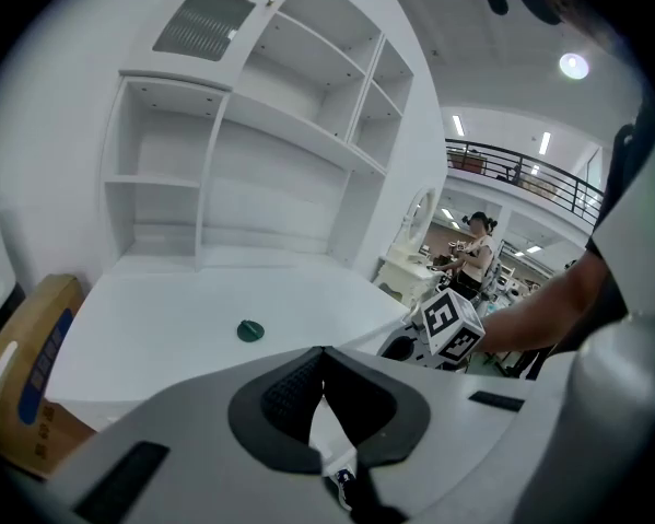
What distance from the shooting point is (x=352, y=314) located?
1.621ft

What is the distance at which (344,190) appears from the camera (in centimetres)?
91.3

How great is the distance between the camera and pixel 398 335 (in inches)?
11.34

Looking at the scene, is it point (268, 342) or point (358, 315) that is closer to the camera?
point (268, 342)

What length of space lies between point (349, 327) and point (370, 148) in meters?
0.863

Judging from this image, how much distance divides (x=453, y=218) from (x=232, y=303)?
567.1cm

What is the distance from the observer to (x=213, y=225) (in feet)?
1.936

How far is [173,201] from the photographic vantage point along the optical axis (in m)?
0.448

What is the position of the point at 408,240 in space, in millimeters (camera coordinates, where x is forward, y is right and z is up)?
(1623, 838, 229)

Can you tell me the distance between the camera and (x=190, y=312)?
284 millimetres

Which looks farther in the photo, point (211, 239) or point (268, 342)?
point (211, 239)

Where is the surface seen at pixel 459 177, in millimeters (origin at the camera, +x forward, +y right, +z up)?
(2911, 2928, 1869)

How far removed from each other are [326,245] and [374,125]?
0.739 meters

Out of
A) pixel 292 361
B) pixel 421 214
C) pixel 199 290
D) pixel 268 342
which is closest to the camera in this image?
pixel 292 361

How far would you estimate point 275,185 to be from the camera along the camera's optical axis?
2.224 ft

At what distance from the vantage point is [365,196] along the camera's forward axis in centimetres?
82.0

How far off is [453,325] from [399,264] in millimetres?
1355

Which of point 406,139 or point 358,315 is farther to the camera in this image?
point 406,139

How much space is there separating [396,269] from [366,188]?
0.880 meters

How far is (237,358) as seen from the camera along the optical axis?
0.241 m

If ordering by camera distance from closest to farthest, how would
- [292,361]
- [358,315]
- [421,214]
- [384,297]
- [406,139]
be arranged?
[292,361] < [358,315] < [384,297] < [406,139] < [421,214]

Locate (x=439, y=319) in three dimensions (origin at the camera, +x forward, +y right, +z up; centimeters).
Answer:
(20.8, 16.2, -8.3)

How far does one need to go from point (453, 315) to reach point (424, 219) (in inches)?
82.36
